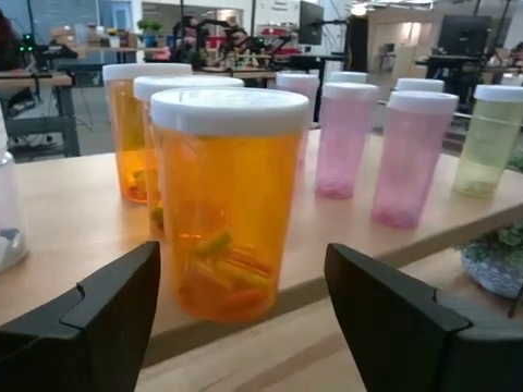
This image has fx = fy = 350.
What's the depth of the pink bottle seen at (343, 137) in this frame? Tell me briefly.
Estimated at 0.191 m.
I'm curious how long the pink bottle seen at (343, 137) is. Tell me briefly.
0.065 m, roughly.
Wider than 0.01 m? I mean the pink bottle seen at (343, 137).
Yes
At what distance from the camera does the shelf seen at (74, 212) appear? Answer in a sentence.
It's 0.182 m away.
